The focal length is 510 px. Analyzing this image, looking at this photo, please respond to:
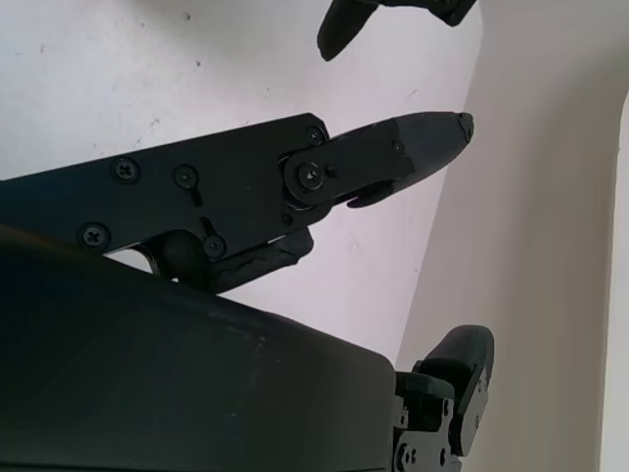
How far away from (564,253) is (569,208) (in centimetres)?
10.3

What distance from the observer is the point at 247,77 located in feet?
1.12

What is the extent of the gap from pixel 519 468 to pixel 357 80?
0.67 meters

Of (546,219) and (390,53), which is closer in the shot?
(390,53)

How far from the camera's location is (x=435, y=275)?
3.283 feet

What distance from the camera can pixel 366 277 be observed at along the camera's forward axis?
562mm

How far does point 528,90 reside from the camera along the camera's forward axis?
1.16 metres

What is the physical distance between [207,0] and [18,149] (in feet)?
0.48

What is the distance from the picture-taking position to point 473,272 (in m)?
0.97

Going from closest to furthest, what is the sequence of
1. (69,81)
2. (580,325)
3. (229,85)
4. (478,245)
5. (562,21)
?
(69,81), (229,85), (580,325), (478,245), (562,21)

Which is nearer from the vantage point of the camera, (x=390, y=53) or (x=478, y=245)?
(x=390, y=53)

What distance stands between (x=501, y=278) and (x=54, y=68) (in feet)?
2.88

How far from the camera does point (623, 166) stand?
70.6 cm

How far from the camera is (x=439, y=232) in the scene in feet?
3.43

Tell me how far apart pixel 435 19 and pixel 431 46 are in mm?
38

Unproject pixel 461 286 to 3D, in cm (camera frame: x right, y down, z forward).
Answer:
(28.8, 9.9, 97.0)

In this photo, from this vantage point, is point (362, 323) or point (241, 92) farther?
point (362, 323)

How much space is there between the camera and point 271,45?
362 mm

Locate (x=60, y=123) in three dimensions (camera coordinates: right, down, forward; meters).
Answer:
(-0.112, -0.050, 0.232)

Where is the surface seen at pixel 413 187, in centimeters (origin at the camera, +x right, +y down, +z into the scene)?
(13.7, -6.6, 68.5)

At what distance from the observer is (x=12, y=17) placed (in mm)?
208

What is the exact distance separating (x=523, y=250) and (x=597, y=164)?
9.84 inches

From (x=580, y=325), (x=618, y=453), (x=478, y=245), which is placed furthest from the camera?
(x=478, y=245)
